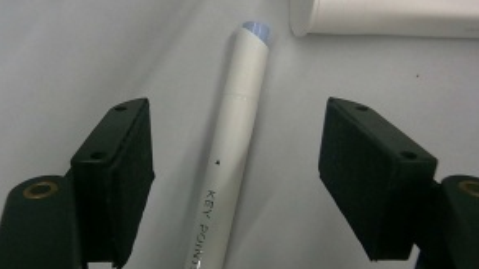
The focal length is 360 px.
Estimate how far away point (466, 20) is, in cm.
12.5
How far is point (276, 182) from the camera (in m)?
0.13
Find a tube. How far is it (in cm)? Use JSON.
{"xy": [425, 0], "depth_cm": 12.0}
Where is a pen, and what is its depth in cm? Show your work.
Position in the image: (227, 159)
Edge pixels: (204, 177), (240, 186)
Size in pixels = √((240 − 204)² + (186 − 177)²) = 37 px
Physical size ≈ 1.3 cm
Depth = focal length × physical size ÷ size in pixels = 360 × 1.3 ÷ 37 = 12.6 cm
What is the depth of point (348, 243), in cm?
13.4
